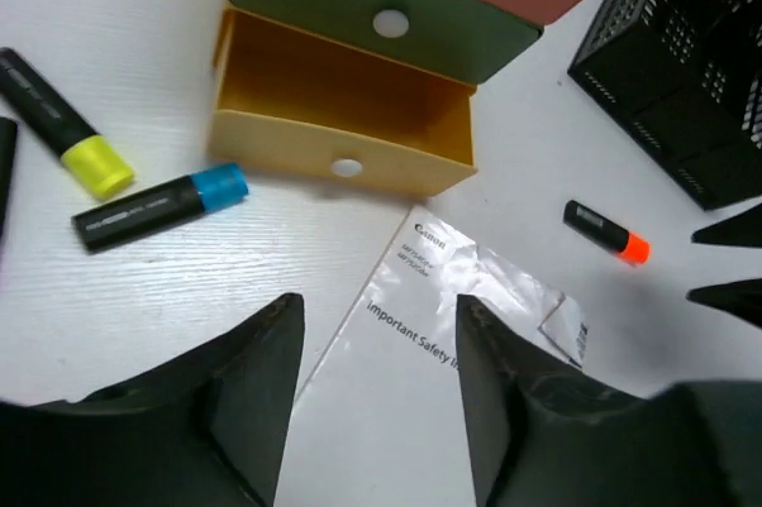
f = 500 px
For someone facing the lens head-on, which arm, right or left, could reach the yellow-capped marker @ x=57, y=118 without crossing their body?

right

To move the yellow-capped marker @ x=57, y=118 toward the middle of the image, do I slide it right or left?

right

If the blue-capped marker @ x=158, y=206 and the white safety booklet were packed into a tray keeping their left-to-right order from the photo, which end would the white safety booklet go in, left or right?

right

